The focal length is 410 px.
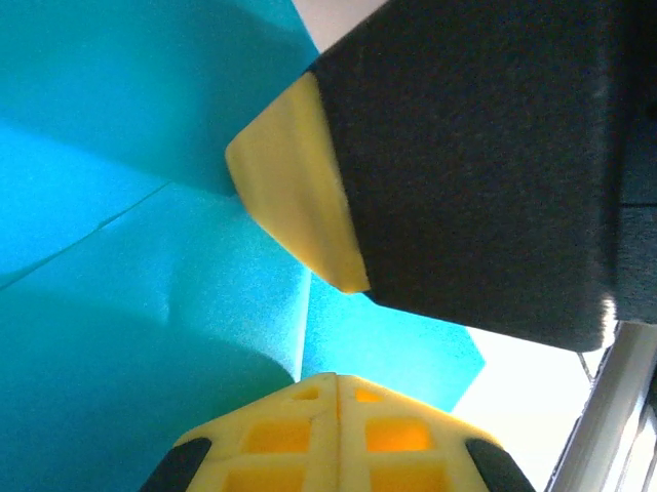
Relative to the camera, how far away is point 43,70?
68 millimetres

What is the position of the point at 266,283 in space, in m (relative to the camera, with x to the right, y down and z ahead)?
(-0.014, 0.008, 0.092)

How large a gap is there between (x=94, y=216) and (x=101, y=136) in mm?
15

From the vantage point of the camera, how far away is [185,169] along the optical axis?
8.2cm

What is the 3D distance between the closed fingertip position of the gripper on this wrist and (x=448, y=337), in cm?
5.0

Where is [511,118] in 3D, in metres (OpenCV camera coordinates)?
(0.020, -0.014, 0.043)

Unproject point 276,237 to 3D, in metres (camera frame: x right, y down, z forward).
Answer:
(-0.009, -0.002, 0.076)

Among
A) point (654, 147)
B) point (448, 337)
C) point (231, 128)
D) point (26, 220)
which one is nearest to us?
point (654, 147)

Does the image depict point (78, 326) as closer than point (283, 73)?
Yes

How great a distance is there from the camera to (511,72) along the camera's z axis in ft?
0.134

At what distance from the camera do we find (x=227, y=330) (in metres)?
0.086

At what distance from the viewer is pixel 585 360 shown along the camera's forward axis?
18.1 centimetres

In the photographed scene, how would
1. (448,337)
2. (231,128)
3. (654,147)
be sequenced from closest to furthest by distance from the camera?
(654,147) → (231,128) → (448,337)

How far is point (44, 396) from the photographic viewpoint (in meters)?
0.068

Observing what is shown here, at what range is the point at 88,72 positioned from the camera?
72 mm

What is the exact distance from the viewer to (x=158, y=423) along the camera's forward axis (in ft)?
0.256

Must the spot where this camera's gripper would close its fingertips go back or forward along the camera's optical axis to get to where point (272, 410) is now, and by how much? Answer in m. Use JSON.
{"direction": "back", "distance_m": 0.020}

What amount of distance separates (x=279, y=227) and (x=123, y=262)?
3.0cm

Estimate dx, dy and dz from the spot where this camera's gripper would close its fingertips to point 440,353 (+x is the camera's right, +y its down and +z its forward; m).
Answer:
(0.034, -0.002, 0.032)

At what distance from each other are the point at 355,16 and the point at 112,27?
62mm

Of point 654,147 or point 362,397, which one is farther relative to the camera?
point 362,397

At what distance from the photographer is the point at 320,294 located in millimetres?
100

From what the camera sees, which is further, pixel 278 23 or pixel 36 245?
pixel 278 23

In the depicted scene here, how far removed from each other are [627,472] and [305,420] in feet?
0.719

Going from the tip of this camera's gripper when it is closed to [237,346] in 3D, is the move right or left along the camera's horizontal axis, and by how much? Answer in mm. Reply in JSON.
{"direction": "left", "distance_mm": 21}

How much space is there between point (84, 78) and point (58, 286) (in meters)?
0.037

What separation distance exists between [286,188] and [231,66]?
42 mm
